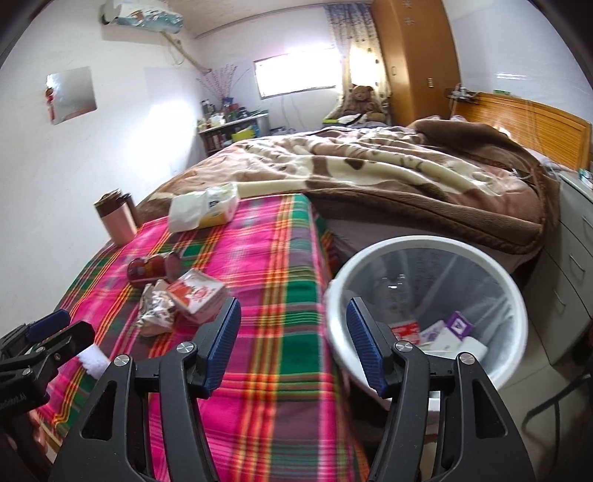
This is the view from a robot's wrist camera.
[request] How far away does the spot at pixel column 172, row 78 sit from the point where this was shot? Round it.
[reply] Somewhere near 161 centimetres.
[request] From the camera, how far is the spot at pixel column 304, row 152? Round it.
[reply] Maybe 106 centimetres.
[request] In terms of depth, which comes first from the camera: the spot at pixel column 210, row 419 or the spot at pixel column 253, row 253?
[reply] The closer one is the spot at pixel column 210, row 419.
[request] please estimate depth for the spot at pixel column 384, row 338
Round it.
[reply] It's roughly 8 centimetres from the lens.
[request] How much distance lies between the spot at pixel column 336, row 65 and the spot at pixel column 172, row 78, point to point? Round it.
[reply] approx 177 centimetres
[request] Is the spot at pixel column 336, row 65 out past 400 centimetres from the camera?
[reply] no
[request] how far away is the spot at pixel column 378, row 74 from the camera in this shot
Round it.
[reply] I'd say 183 centimetres.
